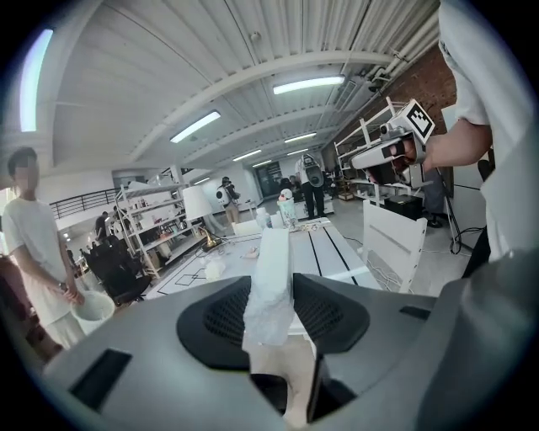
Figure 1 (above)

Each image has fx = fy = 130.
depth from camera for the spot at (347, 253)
36 centimeters

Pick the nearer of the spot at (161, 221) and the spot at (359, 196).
The spot at (161, 221)

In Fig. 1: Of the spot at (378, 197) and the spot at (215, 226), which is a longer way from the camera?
The spot at (215, 226)

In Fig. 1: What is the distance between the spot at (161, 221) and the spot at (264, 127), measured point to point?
365 centimeters

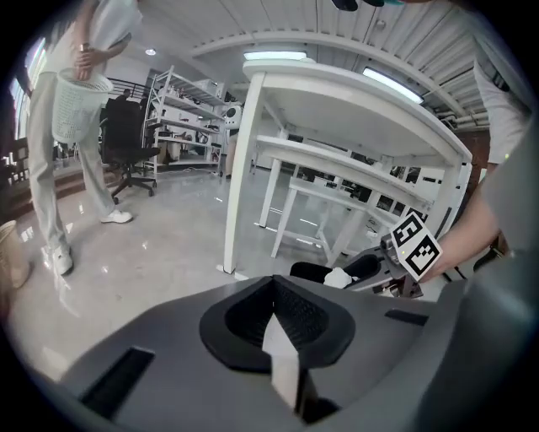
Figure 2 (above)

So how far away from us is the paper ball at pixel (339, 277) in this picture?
23 centimeters

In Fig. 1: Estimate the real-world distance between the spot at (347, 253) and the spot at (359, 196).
387 centimeters

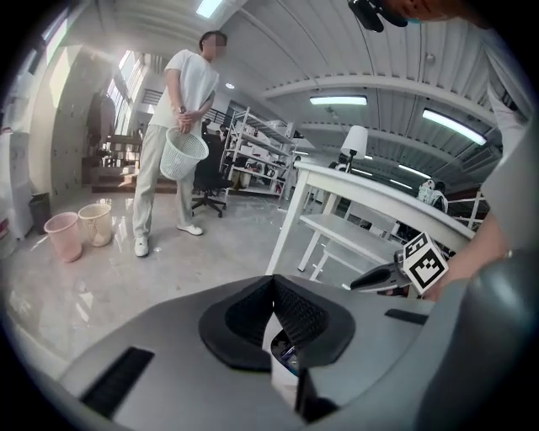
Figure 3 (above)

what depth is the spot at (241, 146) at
297 centimeters

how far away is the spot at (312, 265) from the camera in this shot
119 centimeters

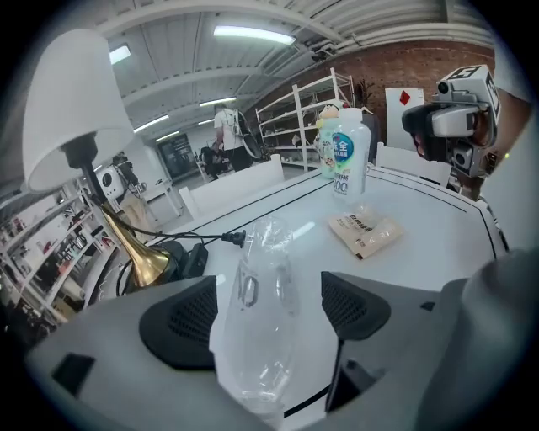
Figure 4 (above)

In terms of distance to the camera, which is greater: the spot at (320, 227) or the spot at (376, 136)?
The spot at (376, 136)

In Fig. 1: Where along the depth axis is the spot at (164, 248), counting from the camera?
236 centimeters

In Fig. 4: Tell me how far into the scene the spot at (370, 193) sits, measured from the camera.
25 centimeters

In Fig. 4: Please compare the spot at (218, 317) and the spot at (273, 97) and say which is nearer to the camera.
The spot at (218, 317)

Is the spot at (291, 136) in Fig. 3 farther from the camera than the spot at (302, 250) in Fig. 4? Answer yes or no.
Yes

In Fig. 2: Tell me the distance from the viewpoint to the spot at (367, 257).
23 centimeters

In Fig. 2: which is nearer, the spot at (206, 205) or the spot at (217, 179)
The spot at (206, 205)

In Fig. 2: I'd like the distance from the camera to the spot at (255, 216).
116 centimeters

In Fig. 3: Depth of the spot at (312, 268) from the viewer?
115 centimeters

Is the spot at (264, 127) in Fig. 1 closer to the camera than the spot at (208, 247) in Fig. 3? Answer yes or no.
No

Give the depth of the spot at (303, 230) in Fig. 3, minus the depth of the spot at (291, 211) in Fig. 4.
181 centimeters

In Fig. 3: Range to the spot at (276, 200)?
387 centimeters

